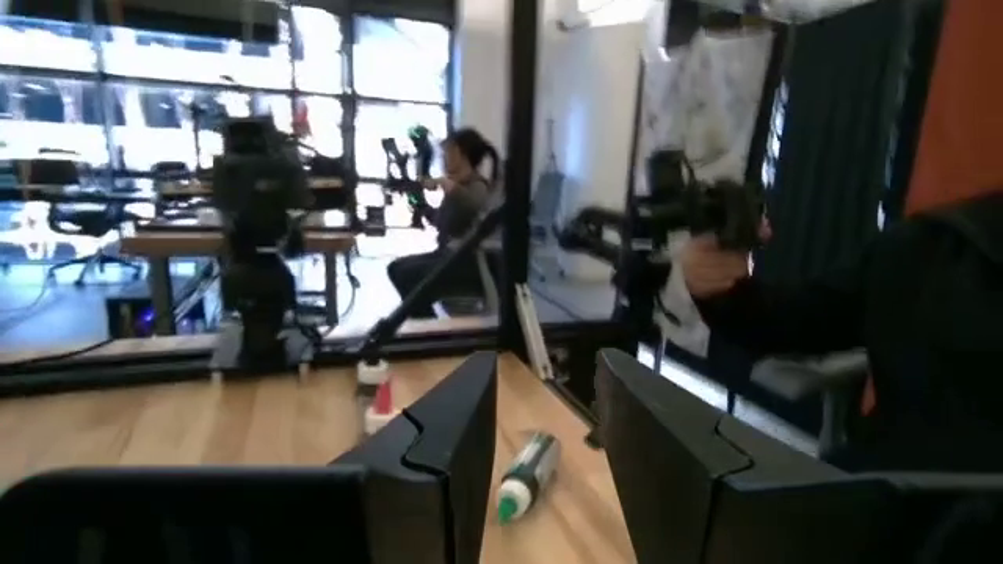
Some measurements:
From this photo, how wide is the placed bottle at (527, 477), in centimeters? approximately 3.5 cm
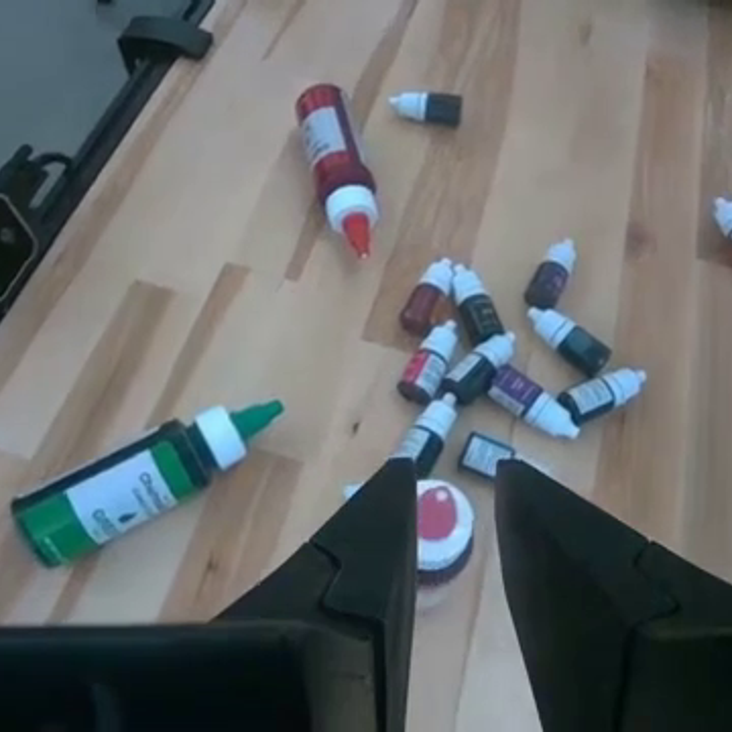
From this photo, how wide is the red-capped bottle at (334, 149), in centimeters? approximately 3.0 cm
